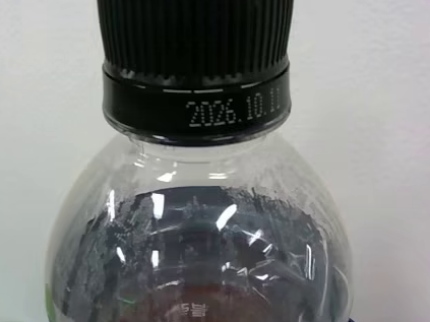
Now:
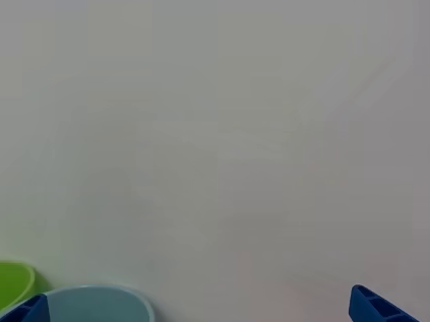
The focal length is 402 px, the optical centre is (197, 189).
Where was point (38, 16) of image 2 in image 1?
out of view
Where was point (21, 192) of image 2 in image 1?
out of view
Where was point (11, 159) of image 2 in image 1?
out of view
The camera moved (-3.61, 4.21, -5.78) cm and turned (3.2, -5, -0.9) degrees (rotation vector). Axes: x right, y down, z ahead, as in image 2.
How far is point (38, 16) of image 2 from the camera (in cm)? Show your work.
In image 1: out of view, so can't triangulate
Depth ~ 36.1 cm
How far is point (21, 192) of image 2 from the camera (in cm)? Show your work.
In image 1: out of view, so can't triangulate
Depth ~ 44.9 cm
